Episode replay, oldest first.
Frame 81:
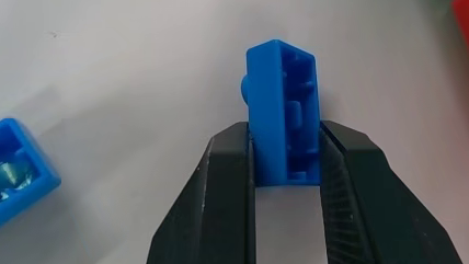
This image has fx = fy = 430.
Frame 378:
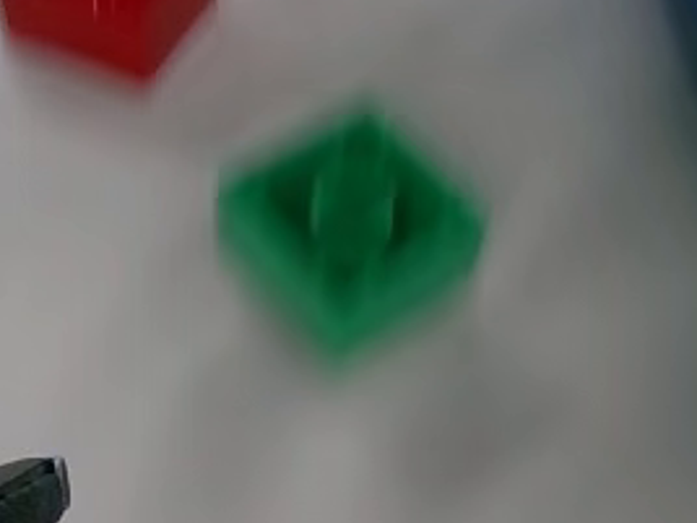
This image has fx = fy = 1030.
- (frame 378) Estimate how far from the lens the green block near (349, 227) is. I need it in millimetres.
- about 189 millimetres
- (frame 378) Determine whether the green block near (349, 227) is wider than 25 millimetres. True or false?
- true
